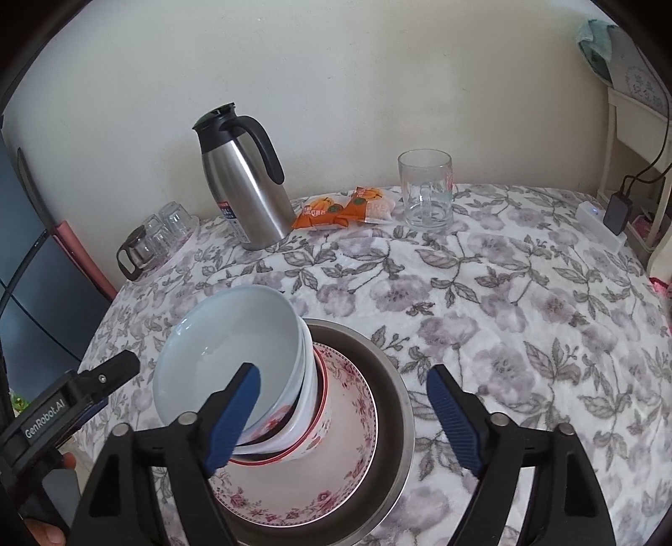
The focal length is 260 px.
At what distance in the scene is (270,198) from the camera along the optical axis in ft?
1.38

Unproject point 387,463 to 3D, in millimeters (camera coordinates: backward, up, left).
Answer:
(-156, -121, -34)

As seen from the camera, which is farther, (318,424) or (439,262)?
(439,262)

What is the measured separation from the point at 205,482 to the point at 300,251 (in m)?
0.38

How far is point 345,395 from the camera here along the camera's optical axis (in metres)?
0.22

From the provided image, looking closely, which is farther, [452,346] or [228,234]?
[228,234]

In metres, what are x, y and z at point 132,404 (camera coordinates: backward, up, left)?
(-0.307, -0.188, 0.362)

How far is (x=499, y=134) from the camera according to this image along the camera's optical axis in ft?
1.24

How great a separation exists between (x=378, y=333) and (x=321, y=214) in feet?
0.79

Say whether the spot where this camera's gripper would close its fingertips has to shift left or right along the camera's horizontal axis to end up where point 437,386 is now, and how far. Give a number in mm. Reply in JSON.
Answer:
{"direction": "right", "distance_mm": 39}

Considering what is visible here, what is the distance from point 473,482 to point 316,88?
64.0 cm

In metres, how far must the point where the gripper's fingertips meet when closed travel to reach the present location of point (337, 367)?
0.11

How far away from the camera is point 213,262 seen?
49.4cm

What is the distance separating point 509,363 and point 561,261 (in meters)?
0.20

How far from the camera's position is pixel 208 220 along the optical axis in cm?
65.7

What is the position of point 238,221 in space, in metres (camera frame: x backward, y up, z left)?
(-0.423, 0.134, 0.184)

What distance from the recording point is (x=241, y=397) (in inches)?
3.61

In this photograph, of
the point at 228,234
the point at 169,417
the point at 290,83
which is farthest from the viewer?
the point at 228,234

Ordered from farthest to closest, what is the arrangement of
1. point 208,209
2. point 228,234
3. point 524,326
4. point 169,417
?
point 208,209 → point 228,234 → point 524,326 → point 169,417

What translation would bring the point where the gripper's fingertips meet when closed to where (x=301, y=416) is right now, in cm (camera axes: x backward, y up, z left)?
(-0.4, -3.2, 2.3)

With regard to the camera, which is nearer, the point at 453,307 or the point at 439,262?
the point at 453,307

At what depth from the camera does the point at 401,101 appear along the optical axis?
382 mm

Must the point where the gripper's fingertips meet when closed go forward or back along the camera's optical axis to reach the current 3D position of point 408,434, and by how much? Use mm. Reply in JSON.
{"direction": "forward", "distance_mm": 34}

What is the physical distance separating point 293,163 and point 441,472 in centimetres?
61.1

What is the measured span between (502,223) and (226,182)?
0.47m

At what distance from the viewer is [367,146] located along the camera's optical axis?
18.66 inches

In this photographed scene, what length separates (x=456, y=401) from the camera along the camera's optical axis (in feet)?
0.27
